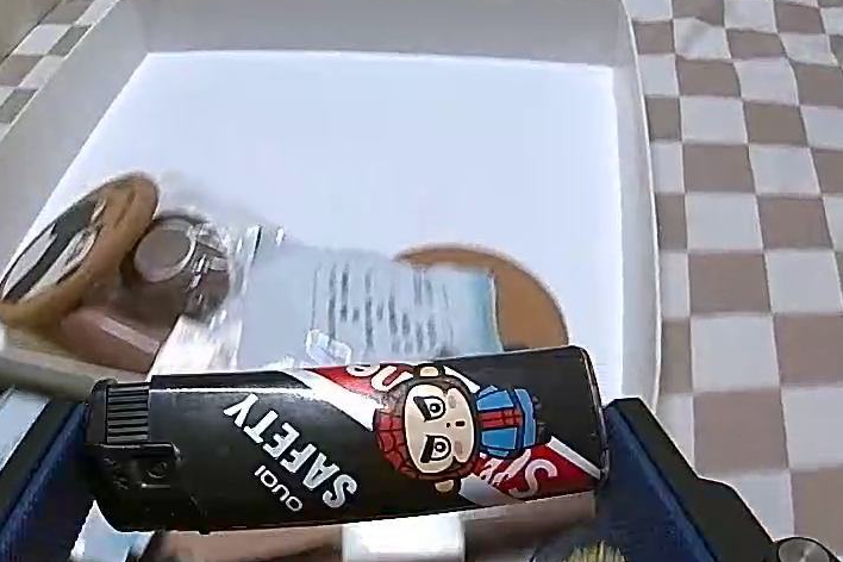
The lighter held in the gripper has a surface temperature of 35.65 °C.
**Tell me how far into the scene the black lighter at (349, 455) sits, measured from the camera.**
103 mm.

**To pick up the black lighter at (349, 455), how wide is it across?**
24 mm.

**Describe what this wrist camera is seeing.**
A lighter with a cartoon character and the word SAFETY on it is held between the gripper's dark blue jaws. Behind it, a white tray holds several items, including clear plastic packaging, a pale blue printed packet and round brownish objects. The tray sits on a checkered cloth.

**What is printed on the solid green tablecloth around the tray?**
The cloth isn't solid green; it has a brown and white checkered pattern.

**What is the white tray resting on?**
A checkered cloth

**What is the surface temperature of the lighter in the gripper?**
The lighter's surface temperature is 35.65 °C.

